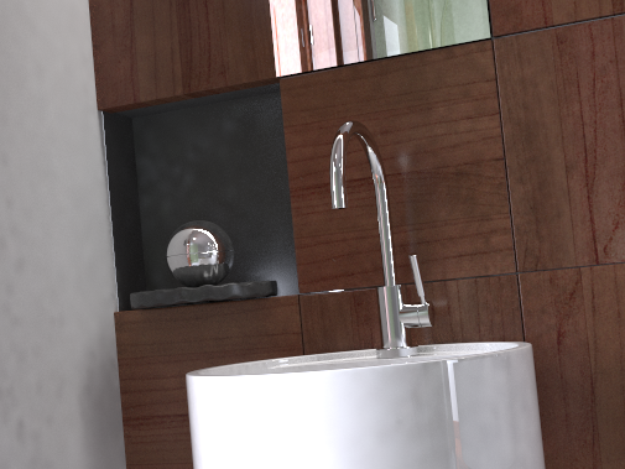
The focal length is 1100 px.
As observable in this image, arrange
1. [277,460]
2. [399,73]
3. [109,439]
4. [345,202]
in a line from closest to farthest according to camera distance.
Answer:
[277,460] → [345,202] → [399,73] → [109,439]

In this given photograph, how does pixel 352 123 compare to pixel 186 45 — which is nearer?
pixel 352 123

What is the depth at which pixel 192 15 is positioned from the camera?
1661mm

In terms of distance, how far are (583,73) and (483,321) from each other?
35 centimetres

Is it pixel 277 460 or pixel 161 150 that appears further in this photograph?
pixel 161 150

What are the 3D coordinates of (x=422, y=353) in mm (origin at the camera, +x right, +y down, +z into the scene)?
(149, 161, 1494)

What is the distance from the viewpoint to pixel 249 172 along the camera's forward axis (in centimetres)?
175

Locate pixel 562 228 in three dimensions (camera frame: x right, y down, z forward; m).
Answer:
(0.33, -0.01, 1.45)

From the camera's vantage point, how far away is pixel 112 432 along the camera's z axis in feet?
5.44

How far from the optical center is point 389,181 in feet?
5.05

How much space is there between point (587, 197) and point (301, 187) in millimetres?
401

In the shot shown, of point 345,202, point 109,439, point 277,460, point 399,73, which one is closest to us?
point 277,460

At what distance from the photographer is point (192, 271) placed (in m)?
1.59

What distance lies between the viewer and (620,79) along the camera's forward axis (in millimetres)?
1427

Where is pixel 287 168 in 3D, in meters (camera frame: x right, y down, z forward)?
(-0.04, -0.10, 1.60)

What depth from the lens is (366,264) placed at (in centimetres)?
155

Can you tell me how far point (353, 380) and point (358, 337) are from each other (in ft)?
1.40

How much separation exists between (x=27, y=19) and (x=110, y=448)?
0.65 m

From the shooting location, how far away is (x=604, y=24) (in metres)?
1.44

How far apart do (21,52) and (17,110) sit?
0.09m

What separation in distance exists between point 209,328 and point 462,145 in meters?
0.46

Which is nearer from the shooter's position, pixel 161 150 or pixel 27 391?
pixel 27 391

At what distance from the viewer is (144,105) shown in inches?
67.8
